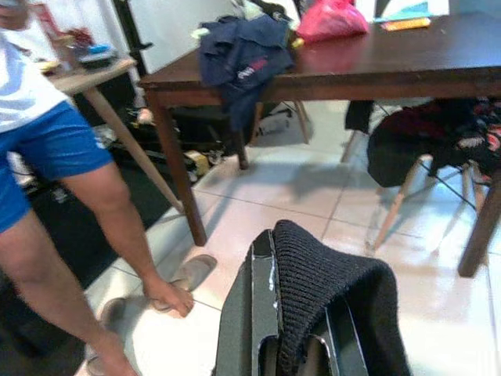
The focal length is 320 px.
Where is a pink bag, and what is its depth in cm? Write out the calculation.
Position in the image: (329, 19)
Edges: (299, 24), (361, 13)
Size in pixels = √((361 - 299)² + (24 - 13)²) = 63 px
True size ≈ 18.4 cm
Depth = focal length × true size / size in pixels = 320 × 18.4 / 63 = 93.5 cm
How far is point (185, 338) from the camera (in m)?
0.99
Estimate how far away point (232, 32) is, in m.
0.77
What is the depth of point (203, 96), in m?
0.86
